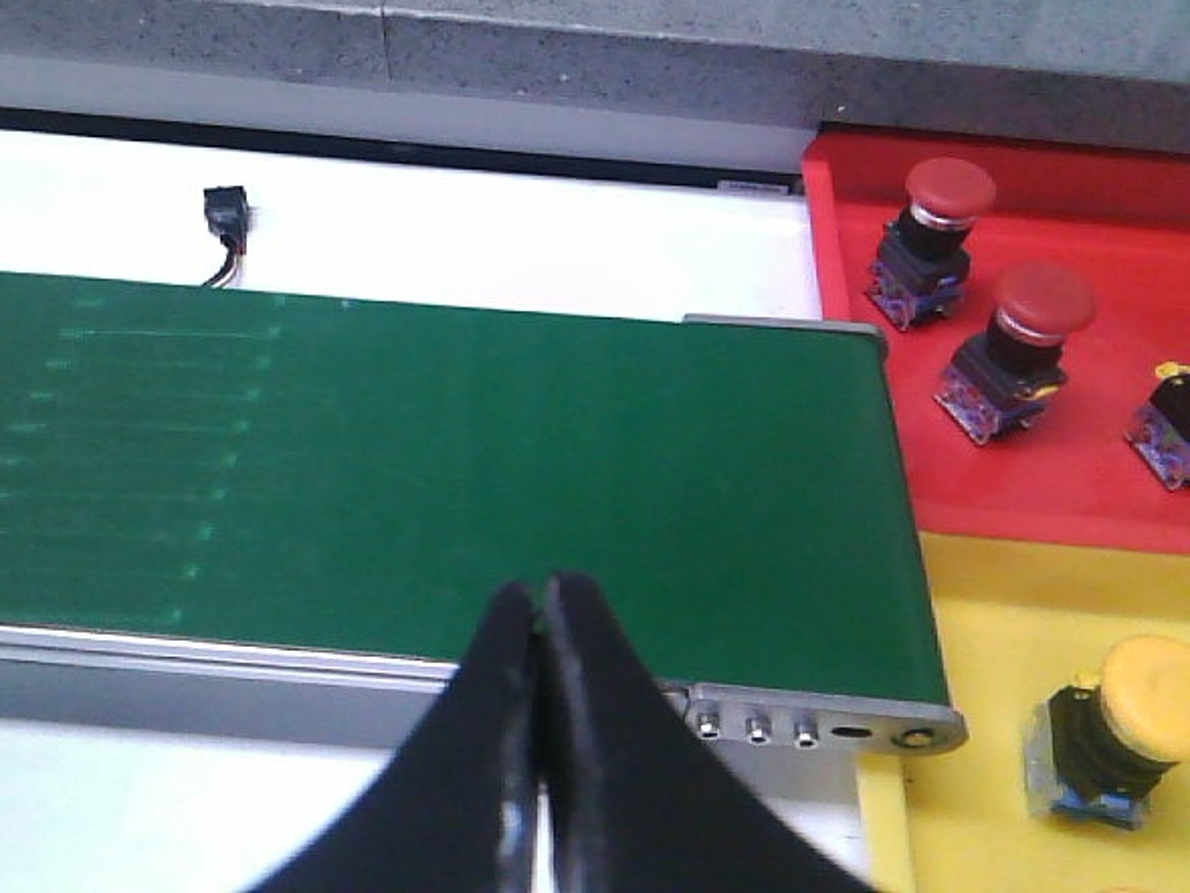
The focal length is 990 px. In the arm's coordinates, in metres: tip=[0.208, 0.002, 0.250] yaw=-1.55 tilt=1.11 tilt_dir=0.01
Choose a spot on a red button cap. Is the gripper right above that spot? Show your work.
Red button cap: pixel (950, 186)
Where the gripper would land: below the picture
Error right in the picture ≈ 0.175 m
Error up in the picture ≈ 0.299 m
Picture right, in the arm's axes = (cos(yaw), sin(yaw)) = (cos(-1.55), sin(-1.55)) = (0.021, -1.000)
Picture up, in the arm's axes = (-sin(yaw), cos(yaw)) = (1.000, 0.021)
Move = error right × picture right + error up × picture up = 0.175 × (0.021, -1.000) + 0.299 × (1.000, 0.021) = (0.303, -0.169) m
Target = tip + move = (0.208, 0.002) + (0.303, -0.169) = (0.511, -0.167) m
Distance to move = √(0.303² + (-0.169)²) = 0.347 m
Lined up (within 0.02 m)? 0.347 ≥ 0.02, so no
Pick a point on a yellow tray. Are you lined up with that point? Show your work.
Yellow tray: pixel (1031, 611)
Where the gripper would land: below the picture
Error right in the picture ≈ 0.183 m
Error up in the picture ≈ 0.141 m
Picture right, in the arm's axes = (cos(yaw), sin(yaw)) = (cos(-1.55), sin(-1.55)) = (0.021, -1.000)
Picture up, in the arm's axes = (-sin(yaw), cos(yaw)) = (1.000, 0.021)
Move = error right × picture right + error up × picture up = 0.183 × (0.021, -1.000) + 0.141 × (1.000, 0.021) = (0.145, -0.180) m
Target = tip + move = (0.208, 0.002) + (0.145, -0.180) = (0.353, -0.178) m
Distance to move = √(0.145² + (-0.180)²) = 0.231 m
Lined up (within 0.02 m)? 0.231 ≥ 0.02, so no
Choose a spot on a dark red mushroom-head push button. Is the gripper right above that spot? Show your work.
Dark red mushroom-head push button: pixel (922, 265)
Where the gripper would land: below the picture
Error right in the picture ≈ 0.172 m
Error up in the picture ≈ 0.292 m
Picture right, in the arm's axes = (cos(yaw), sin(yaw)) = (cos(-1.55), sin(-1.55)) = (0.021, -1.000)
Picture up, in the arm's axes = (-sin(yaw), cos(yaw)) = (1.000, 0.021)
Move = error right × picture right + error up × picture up = 0.172 × (0.021, -1.000) + 0.292 × (1.000, 0.021) = (0.296, -0.166) m
Target = tip + move = (0.208, 0.002) + (0.296, -0.166) = (0.504, -0.164) m
Distance to move = √(0.296² + (-0.166)²) = 0.339 m
Lined up (within 0.02 m)? 0.339 ≥ 0.02, so no
